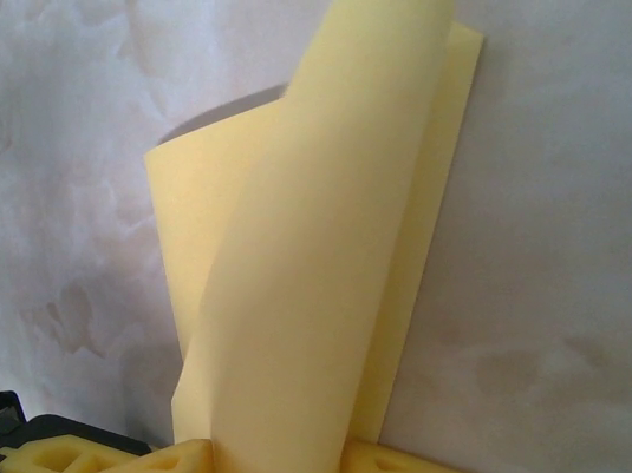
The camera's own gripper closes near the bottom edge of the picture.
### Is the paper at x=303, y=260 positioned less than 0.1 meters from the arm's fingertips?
yes

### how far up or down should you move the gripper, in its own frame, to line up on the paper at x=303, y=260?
up: 0.041 meters

